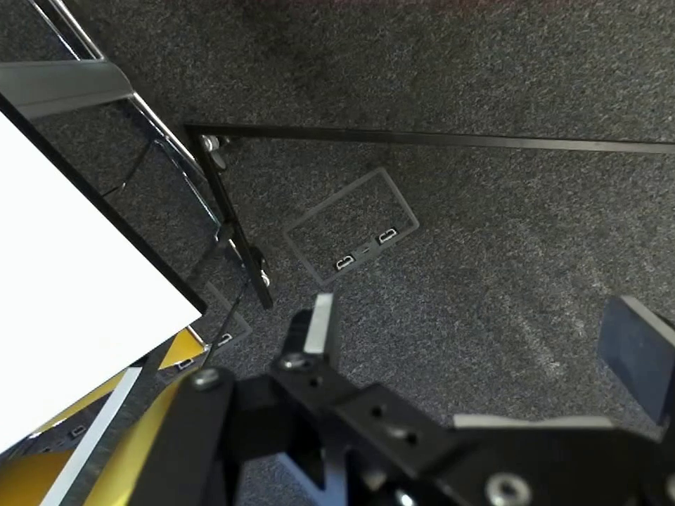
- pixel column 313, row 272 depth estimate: 1.44 m.
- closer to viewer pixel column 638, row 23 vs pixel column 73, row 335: Pixel column 73, row 335.
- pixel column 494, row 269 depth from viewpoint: 1.44 m.
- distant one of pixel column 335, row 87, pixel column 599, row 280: Pixel column 599, row 280.
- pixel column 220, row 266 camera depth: 1.43 m.
